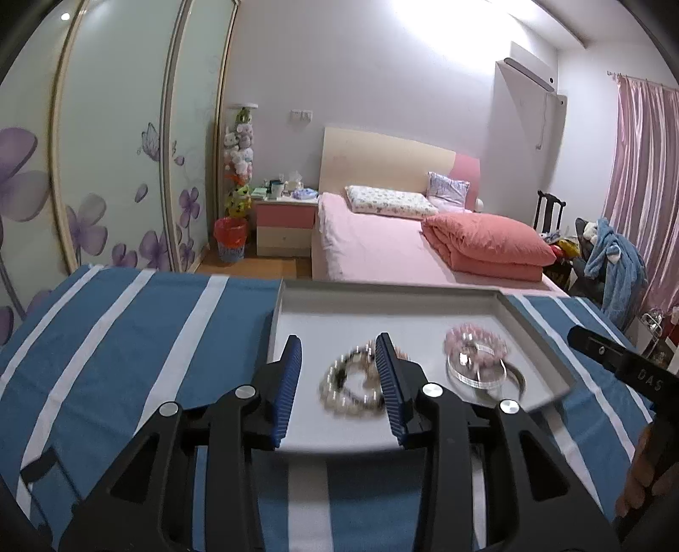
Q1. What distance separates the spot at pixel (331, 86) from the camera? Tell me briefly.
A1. Roughly 169.8cm from the viewpoint.

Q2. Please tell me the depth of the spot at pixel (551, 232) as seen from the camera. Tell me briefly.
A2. Maybe 203.2cm.

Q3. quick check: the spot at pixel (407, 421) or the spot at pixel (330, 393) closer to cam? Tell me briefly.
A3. Going with the spot at pixel (407, 421).

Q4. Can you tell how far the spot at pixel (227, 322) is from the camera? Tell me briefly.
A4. Close to 27.4cm.

